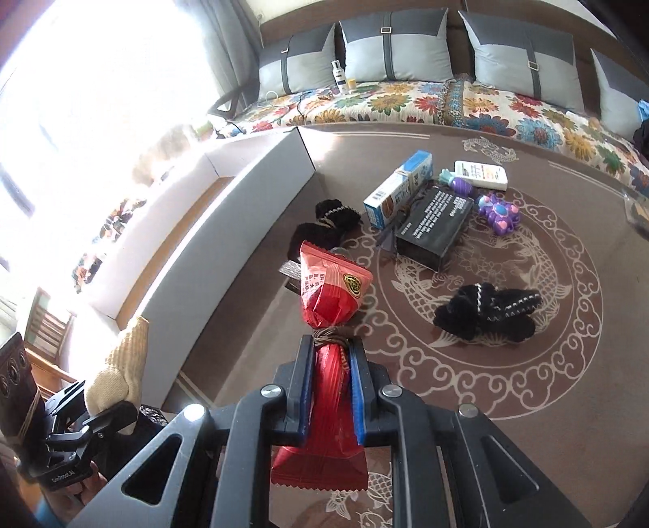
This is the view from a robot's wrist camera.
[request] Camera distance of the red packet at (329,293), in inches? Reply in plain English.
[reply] Seen from the camera, the red packet at (329,293) lies at a depth of 5in.
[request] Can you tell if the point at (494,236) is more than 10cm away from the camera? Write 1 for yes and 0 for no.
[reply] 1
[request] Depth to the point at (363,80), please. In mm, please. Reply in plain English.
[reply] Measured from the camera, the point at (363,80) is 928mm away.
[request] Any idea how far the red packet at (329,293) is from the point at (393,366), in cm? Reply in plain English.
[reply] Between the red packet at (329,293) and the point at (393,366), the distance is 15cm.
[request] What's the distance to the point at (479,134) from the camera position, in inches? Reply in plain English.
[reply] Relative to the camera, the point at (479,134) sits at a depth of 15in.
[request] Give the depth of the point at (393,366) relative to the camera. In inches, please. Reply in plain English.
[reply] The point at (393,366) is at a depth of 9in.
